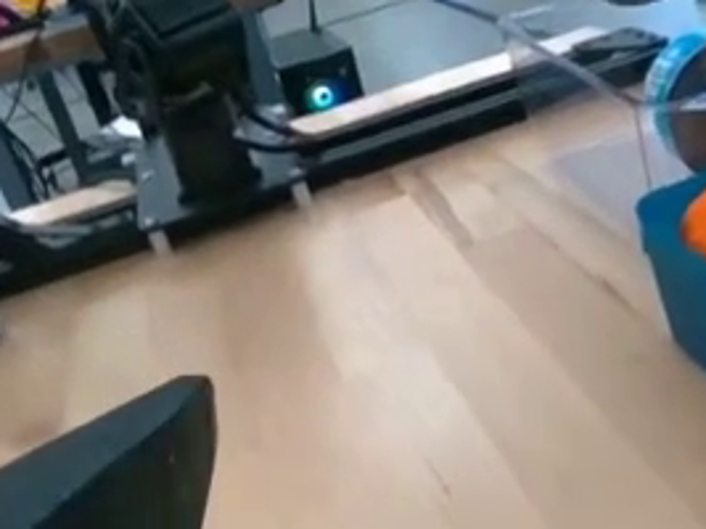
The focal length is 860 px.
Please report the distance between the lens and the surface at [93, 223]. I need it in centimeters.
That's 65.1 cm.
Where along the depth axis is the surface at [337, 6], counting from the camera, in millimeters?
It's about 4939 mm away.
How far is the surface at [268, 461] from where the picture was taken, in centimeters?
About 38.9 cm from the camera.
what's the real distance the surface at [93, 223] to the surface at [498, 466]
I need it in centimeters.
About 41.0 cm.
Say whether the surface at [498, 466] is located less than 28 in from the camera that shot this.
Yes.
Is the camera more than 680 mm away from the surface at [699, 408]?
No.
